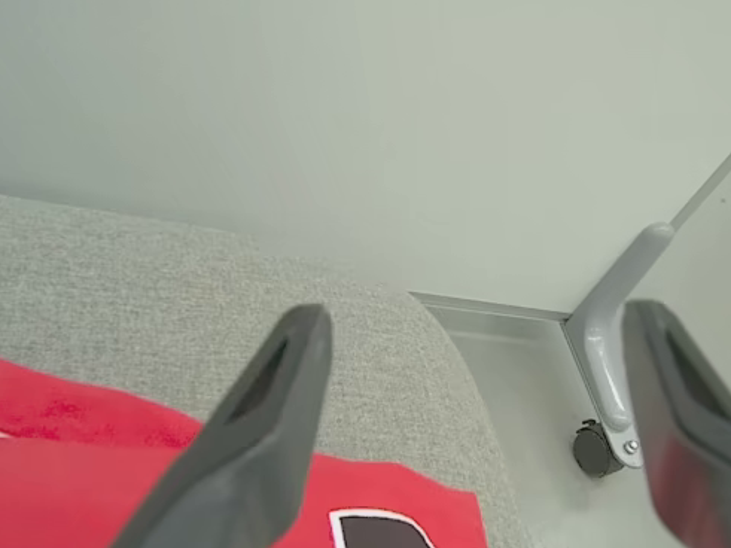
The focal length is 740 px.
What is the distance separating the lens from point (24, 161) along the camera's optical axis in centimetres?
60.6

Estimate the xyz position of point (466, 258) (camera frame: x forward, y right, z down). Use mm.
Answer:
(777, 109, -16)

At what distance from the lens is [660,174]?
0.730 m

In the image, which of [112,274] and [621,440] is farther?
[621,440]

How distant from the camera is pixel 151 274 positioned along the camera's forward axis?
307mm

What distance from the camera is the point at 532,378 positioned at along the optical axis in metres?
0.908

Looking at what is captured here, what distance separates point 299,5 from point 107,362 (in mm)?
356

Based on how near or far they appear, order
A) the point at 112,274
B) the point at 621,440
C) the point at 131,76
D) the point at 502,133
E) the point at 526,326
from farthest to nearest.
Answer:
the point at 526,326 → the point at 621,440 → the point at 502,133 → the point at 131,76 → the point at 112,274

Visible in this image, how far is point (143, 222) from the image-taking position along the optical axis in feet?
1.106

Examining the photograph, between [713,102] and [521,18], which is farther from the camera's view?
[713,102]

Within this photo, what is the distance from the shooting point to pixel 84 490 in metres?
0.198

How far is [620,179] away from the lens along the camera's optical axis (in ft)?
2.374

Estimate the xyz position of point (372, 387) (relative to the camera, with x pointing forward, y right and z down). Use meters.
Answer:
(0.314, 0.004, 0.048)

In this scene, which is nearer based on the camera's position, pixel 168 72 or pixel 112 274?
pixel 112 274

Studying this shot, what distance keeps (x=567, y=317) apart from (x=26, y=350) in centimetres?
73.5

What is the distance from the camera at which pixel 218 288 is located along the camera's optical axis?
1.043 feet

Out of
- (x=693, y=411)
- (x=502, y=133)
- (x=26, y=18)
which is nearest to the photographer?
(x=693, y=411)

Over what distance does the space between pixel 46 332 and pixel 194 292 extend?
0.062m

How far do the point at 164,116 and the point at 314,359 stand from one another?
1.747 ft

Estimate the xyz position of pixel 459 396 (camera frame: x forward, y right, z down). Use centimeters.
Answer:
(34.4, 4.5, 5.8)

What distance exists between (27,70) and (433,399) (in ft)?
1.320

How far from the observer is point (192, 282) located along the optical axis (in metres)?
0.315

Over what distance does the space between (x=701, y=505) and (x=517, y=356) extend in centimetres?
86.2
